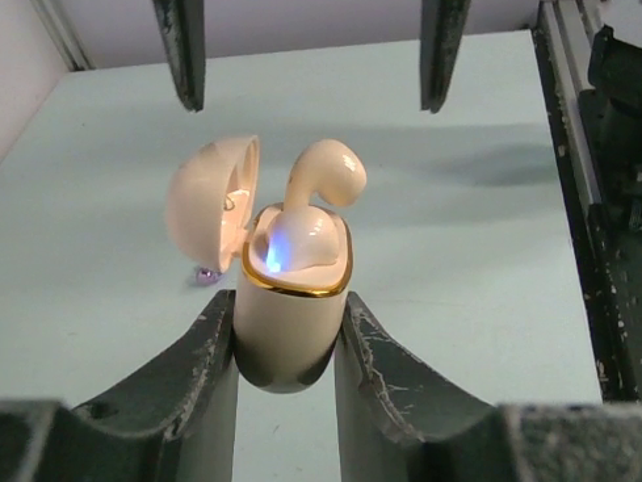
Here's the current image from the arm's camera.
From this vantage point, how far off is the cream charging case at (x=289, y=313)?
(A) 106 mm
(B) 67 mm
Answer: (A) 106 mm
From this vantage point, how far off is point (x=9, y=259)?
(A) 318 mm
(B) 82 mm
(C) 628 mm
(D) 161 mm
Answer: (C) 628 mm
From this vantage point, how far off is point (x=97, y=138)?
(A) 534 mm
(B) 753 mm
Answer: (B) 753 mm
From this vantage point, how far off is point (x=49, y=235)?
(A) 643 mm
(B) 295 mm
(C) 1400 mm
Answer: (A) 643 mm
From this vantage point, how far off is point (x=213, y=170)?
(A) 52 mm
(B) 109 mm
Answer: (B) 109 mm
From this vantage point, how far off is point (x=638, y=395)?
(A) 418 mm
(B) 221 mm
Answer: (A) 418 mm
